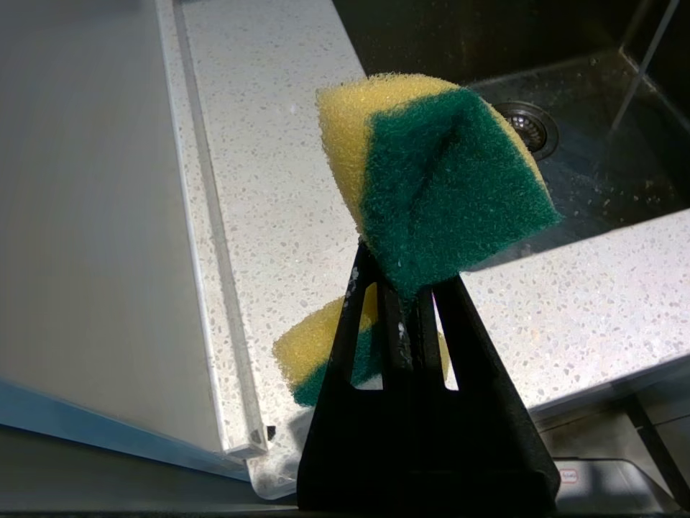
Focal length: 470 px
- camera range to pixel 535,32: 0.672 meters.
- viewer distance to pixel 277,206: 0.333 meters.
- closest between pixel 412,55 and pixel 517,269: Pixel 517,269.
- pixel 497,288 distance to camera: 0.329 meters.
